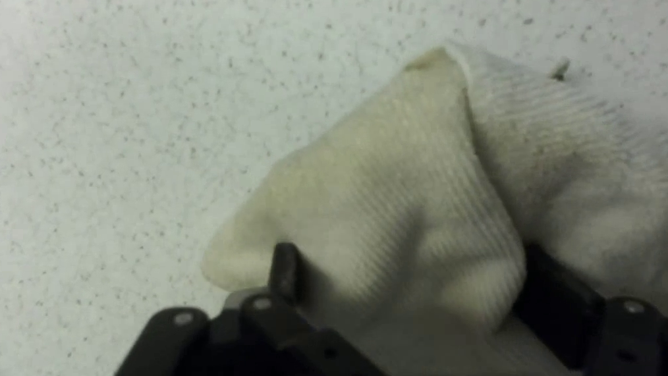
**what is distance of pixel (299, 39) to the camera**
6.8 in

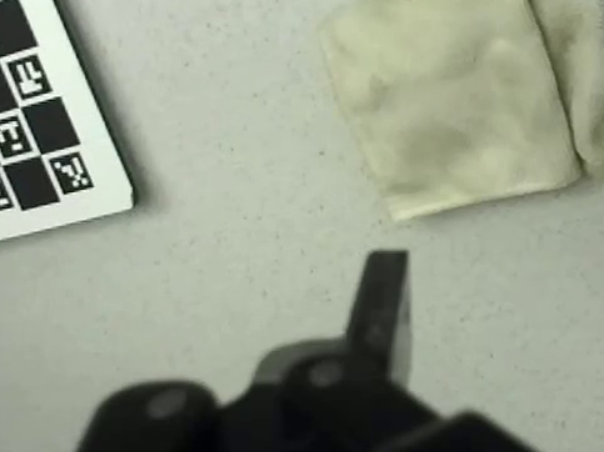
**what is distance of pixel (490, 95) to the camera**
17.4 in

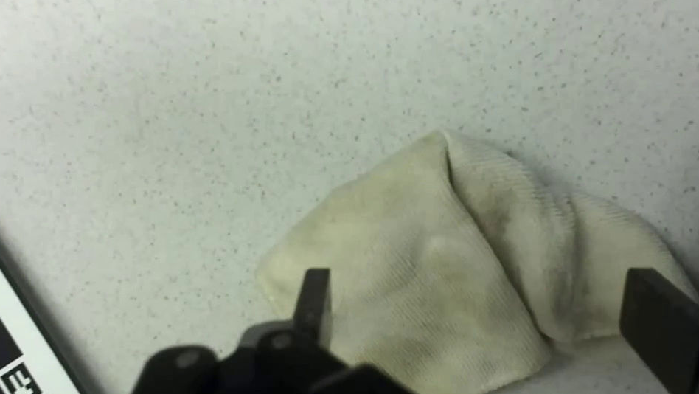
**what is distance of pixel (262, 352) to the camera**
4.4 in

